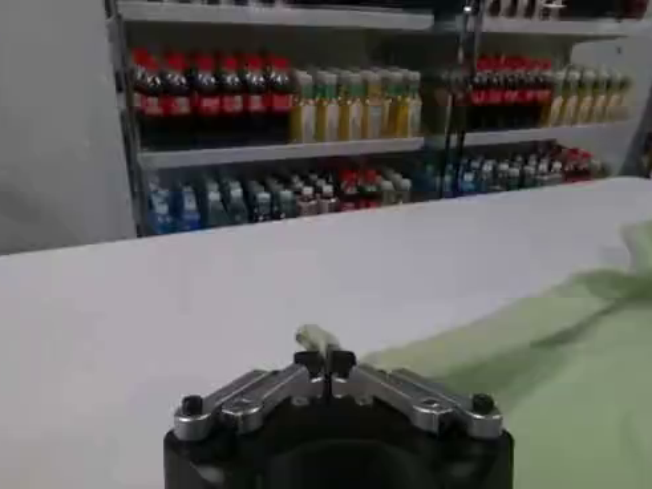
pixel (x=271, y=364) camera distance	0.31 m
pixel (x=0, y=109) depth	1.42 m
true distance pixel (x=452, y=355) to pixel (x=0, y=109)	1.72 m
